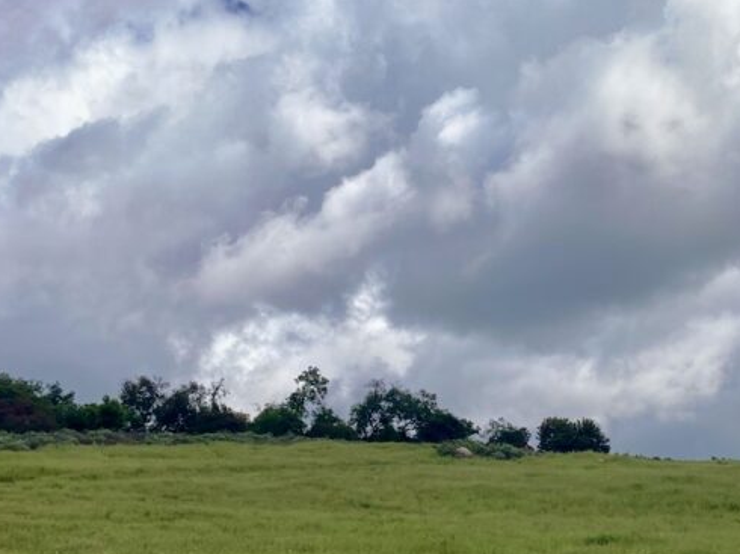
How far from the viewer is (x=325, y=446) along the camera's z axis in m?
61.8

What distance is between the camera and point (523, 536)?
2504 centimetres

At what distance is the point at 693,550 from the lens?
22.8 metres

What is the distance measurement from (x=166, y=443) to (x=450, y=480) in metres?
29.0

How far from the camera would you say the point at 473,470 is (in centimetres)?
4567

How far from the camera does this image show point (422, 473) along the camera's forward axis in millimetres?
43952

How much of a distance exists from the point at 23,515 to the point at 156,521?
139 inches

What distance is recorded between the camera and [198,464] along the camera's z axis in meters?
47.0

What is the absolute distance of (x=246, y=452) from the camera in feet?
183

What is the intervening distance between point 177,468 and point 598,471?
19166mm

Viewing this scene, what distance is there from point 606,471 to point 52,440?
110ft

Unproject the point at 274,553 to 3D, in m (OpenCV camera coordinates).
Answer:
(-2.08, 6.13, 21.84)

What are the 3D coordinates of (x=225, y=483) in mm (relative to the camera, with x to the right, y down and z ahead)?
(-5390, 7905, 37827)

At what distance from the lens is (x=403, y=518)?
2905cm

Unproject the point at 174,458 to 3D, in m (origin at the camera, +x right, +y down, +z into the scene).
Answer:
(-9.55, 9.05, 49.65)

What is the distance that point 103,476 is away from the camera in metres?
39.6
